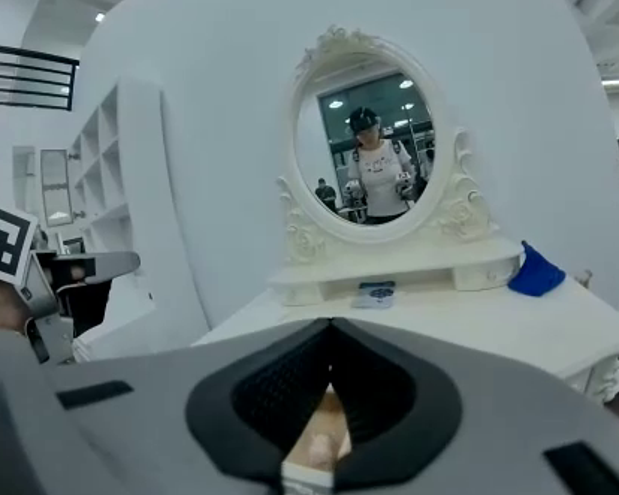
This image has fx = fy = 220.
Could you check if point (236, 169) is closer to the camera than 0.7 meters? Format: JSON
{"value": false}

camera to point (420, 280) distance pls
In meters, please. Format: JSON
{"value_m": 0.631}

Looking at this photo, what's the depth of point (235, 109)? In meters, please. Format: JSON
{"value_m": 0.786}

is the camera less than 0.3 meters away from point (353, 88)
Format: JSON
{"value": false}

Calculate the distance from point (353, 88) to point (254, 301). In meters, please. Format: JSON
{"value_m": 0.808}

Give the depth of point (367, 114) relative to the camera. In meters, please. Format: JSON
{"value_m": 0.607}

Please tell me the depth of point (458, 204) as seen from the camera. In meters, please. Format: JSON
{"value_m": 0.546}

